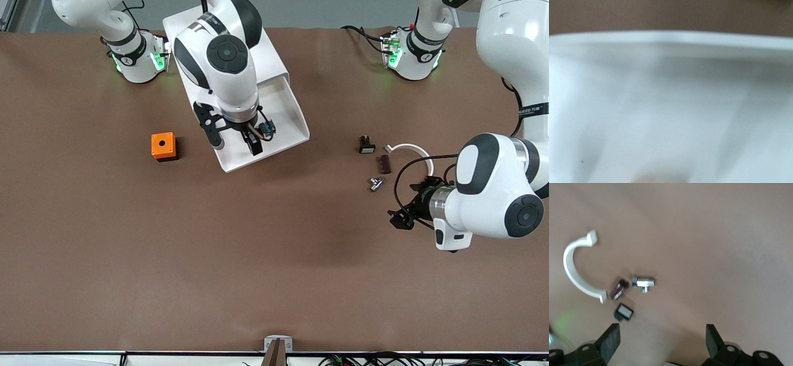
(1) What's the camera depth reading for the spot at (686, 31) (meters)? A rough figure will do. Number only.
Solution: 0.40
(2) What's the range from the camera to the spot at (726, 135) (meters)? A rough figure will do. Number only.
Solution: 0.19
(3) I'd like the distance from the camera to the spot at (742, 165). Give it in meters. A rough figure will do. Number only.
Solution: 0.19
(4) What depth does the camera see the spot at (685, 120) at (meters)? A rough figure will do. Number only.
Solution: 0.18
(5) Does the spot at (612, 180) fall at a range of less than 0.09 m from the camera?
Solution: No.
